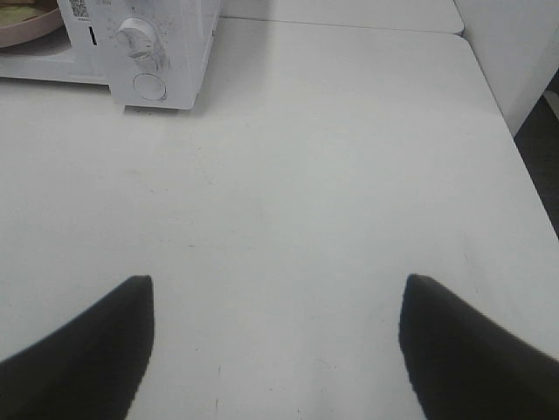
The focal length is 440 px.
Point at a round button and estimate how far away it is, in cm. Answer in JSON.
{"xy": [148, 85], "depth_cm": 49.2}
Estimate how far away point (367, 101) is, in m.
0.574
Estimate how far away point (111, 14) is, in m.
0.428
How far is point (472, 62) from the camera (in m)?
0.649
